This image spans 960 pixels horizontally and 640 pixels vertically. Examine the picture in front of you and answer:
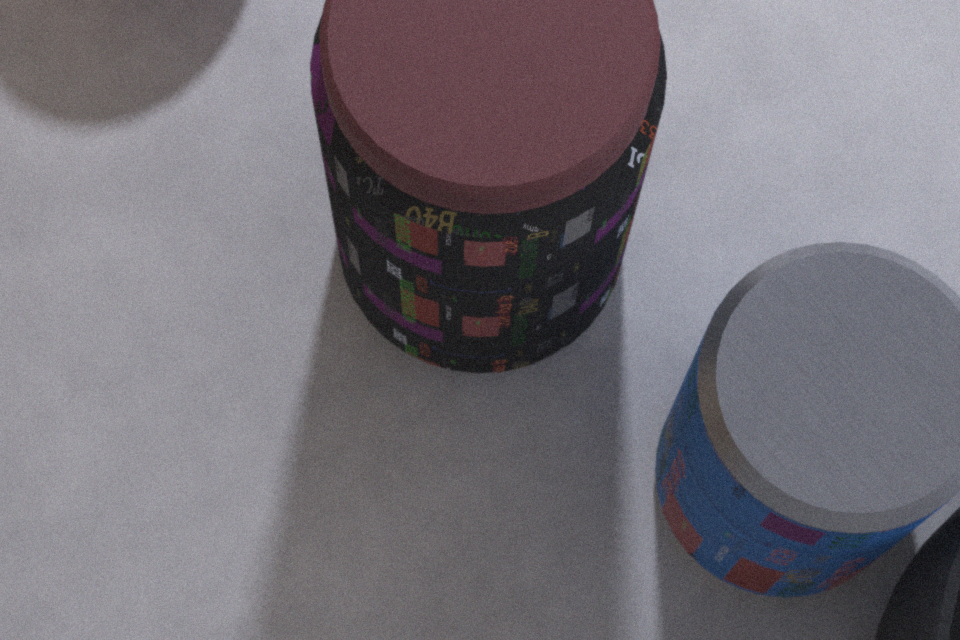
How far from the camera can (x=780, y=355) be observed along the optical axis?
0.470 meters

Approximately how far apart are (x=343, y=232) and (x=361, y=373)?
2.80 inches

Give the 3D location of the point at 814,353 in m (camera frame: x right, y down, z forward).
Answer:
(0.082, 0.008, 0.471)

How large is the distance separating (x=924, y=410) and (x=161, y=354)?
235mm

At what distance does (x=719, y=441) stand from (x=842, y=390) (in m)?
0.033

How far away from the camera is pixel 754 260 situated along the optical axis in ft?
1.948

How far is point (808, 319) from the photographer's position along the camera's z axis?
47.3 centimetres

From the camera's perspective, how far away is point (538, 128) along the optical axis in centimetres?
44.6

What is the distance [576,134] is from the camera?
0.445 m

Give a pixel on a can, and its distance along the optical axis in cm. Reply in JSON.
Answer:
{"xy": [815, 419], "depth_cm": 46.6}

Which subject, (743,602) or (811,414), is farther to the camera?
(743,602)

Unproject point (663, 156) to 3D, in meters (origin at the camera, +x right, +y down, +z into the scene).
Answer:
(0.058, -0.051, 0.603)

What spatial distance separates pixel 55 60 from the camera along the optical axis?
2.001 ft

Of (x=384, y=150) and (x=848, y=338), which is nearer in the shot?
(x=384, y=150)

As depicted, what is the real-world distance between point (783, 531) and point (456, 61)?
14.1 centimetres

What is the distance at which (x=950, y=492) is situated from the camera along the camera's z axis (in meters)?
0.464

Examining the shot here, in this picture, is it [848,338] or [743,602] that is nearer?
[848,338]

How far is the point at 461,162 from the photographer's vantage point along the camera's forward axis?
0.443 meters
